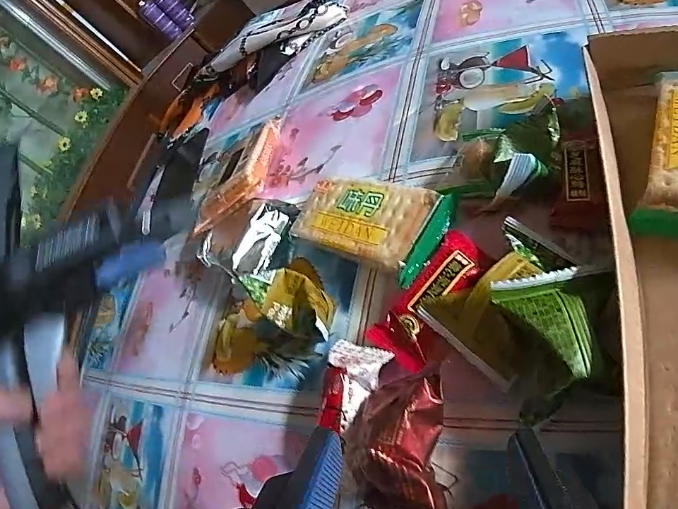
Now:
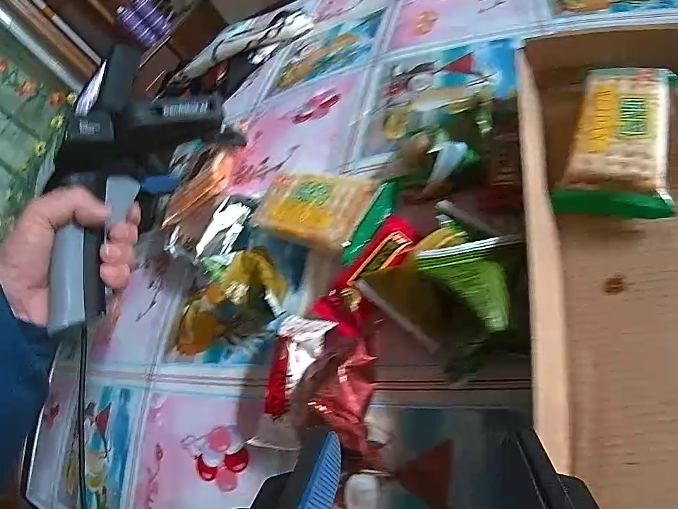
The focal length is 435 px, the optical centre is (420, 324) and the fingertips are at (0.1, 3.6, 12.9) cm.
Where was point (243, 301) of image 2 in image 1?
[288, 326]
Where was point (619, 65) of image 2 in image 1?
out of view
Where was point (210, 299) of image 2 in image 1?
[248, 315]
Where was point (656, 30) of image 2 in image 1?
out of view
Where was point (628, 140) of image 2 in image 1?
out of view
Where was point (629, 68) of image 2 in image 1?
out of view
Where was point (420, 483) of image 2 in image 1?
out of view
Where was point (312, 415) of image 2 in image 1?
[373, 462]
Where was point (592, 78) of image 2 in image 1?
[665, 82]
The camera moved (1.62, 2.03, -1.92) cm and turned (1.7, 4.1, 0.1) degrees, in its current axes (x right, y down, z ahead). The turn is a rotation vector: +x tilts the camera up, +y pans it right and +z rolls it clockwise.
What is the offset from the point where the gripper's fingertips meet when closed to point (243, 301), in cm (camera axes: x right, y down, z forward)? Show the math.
In image 1: (288, 326)
Lens distortion: small
With the camera's turn undone = (288, 326) rotated by (-1.7, -4.1, -0.1) degrees = (253, 339)
Parallax in y = 339 - 301 = 38 px
Pixels from centre = 339 - 324 = 15 px
Depth = (focal length · move down - pixels from centre · move ahead) / parallax = (435 · 2.03 - 15 · (-1.92)) / 38 = (883.05 - (-28.8)) / 38 = 911.85 / 38 = 24.0 cm
Right of the camera ≈ -10.4 cm
Down from the camera ≈ -1.3 cm
Offset = (right, down, depth) - fingertips = (-10.4, -1.3, 24.0) - (0.1, 3.6, 12.9) = (-10.5, -4.9, 11.1) cm
Between the fingers? no
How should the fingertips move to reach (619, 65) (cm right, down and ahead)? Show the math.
In image 1: out of view, so can't triangulate
Estimated depth ≈ 21.8 cm
Right of the camera ≈ 12.6 cm
Down from the camera ≈ -16.4 cm
Offset = (right, down, depth) - fingertips = (12.6, -16.4, 21.8) - (0.1, 3.6, 12.9) = (12.5, -20.0, 8.9) cm
Between the fingers? no
